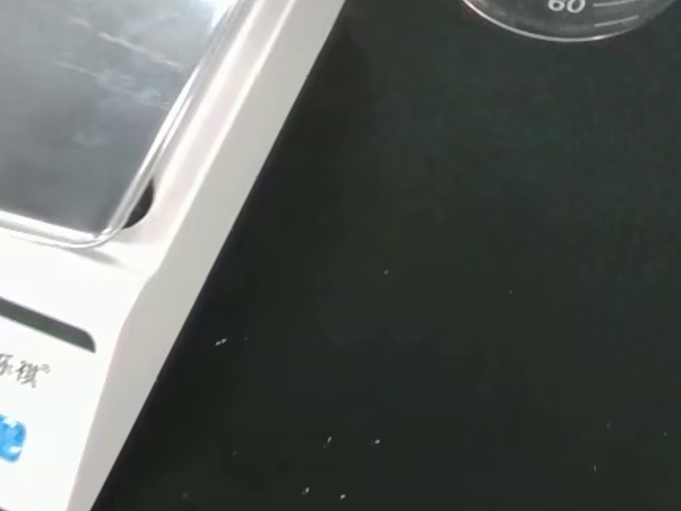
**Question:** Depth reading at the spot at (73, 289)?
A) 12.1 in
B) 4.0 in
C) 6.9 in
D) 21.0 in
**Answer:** A

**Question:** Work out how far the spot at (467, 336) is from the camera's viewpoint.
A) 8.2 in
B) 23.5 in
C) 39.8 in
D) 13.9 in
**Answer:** D

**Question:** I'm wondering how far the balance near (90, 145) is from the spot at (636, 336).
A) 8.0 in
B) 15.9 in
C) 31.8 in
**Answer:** A

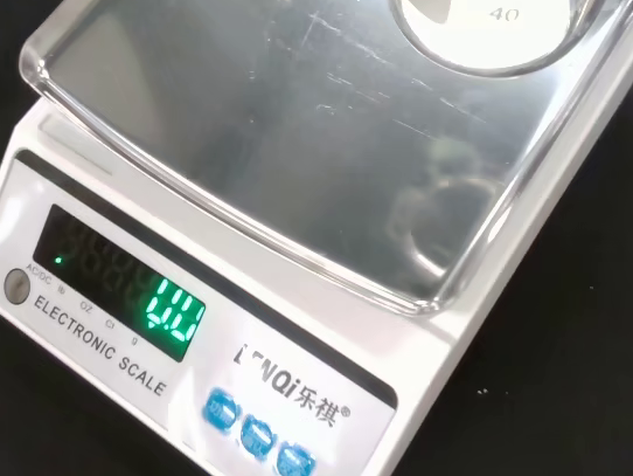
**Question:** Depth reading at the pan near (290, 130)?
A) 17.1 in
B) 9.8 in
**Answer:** B

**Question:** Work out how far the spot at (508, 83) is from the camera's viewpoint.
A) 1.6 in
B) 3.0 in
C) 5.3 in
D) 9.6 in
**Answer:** D

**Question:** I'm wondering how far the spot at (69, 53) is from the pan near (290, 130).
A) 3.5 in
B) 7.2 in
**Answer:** A

